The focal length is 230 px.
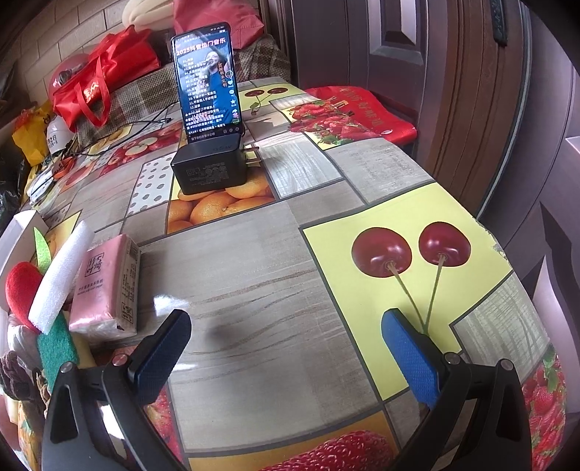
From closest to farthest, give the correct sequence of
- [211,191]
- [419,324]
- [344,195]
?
1. [419,324]
2. [344,195]
3. [211,191]

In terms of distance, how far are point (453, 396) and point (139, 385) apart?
0.101 metres

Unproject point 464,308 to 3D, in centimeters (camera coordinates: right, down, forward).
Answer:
(10.1, 4.1, 9.8)

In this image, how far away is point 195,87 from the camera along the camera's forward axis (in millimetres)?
210

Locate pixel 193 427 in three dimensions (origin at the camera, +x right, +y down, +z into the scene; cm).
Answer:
(-4.8, 9.5, 7.5)

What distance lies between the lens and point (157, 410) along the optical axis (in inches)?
3.11

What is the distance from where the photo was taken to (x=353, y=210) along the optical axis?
0.526 feet

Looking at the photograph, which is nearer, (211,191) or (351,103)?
(211,191)

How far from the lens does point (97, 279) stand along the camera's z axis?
105 mm

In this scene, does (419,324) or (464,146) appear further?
(464,146)

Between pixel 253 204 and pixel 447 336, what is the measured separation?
16.4 centimetres

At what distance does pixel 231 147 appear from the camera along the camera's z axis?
0.587 ft

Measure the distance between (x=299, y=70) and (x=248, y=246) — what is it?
650 mm

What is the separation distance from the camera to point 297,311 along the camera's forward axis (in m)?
0.117

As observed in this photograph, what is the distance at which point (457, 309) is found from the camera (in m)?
0.099

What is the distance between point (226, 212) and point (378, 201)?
119mm

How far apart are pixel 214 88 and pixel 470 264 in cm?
29.8

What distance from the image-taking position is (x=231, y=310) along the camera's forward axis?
120 mm

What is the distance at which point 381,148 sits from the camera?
0.202 m

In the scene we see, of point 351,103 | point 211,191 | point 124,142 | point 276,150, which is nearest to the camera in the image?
point 211,191

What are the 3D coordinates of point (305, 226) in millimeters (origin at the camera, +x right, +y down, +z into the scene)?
(10, -7, 157)

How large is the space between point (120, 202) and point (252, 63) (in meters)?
0.530

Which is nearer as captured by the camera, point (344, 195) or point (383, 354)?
point (383, 354)
